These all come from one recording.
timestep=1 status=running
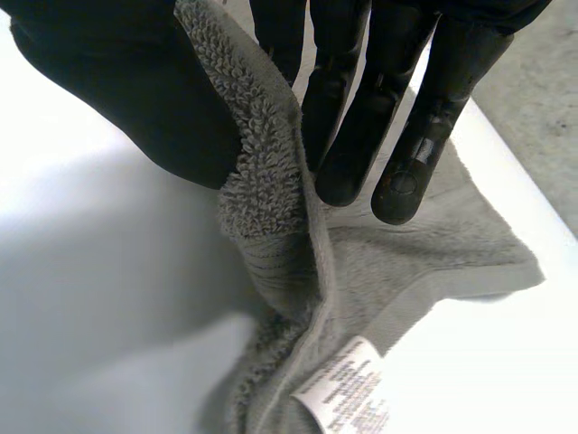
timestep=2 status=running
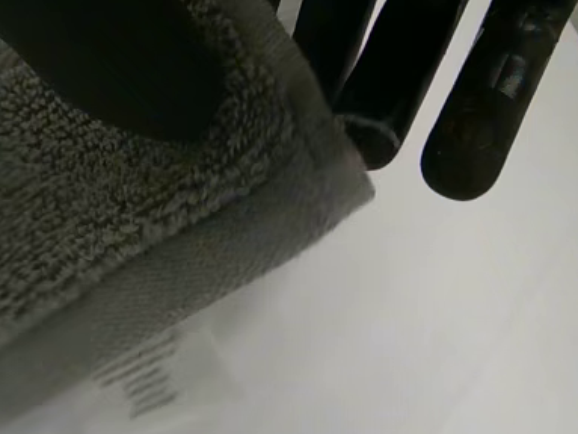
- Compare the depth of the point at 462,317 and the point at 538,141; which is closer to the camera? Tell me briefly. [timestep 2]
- The point at 462,317, it seems.
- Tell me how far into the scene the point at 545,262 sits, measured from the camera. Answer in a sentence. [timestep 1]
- It's 44.5 cm away.
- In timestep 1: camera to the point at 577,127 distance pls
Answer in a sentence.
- It's about 53.9 cm away.
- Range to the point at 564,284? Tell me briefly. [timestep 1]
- 43.4 cm, roughly.
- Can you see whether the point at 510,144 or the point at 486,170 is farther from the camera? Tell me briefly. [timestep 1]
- The point at 510,144, by depth.
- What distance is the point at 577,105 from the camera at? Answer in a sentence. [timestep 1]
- The point at 577,105 sits about 53.4 cm away.
